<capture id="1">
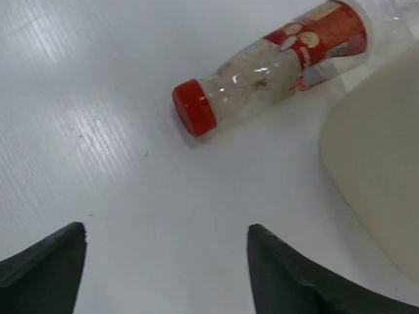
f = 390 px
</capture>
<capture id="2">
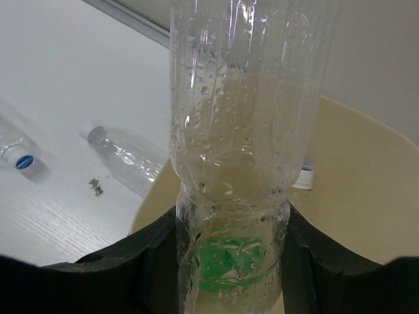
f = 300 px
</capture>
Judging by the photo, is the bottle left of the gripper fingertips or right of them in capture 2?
left
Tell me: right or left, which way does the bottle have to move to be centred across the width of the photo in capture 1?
left
